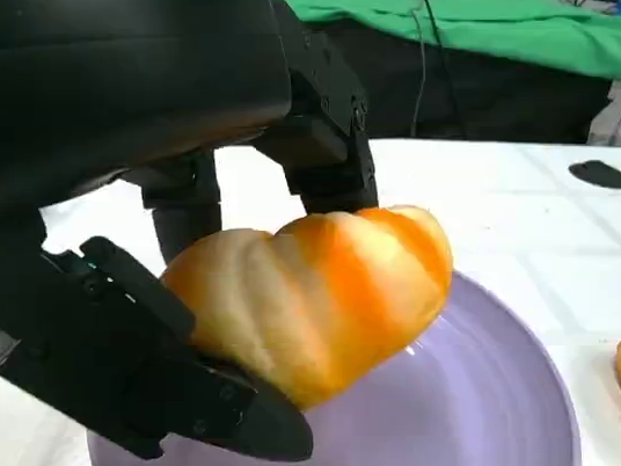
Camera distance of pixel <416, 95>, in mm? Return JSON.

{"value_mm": 657}

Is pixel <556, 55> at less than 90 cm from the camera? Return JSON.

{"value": true}

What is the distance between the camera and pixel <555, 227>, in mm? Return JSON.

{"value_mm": 363}

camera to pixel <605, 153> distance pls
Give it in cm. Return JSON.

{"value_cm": 50.8}

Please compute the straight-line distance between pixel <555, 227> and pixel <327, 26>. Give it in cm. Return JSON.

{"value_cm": 41.7}

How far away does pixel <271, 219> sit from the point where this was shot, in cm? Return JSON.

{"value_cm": 34.8}

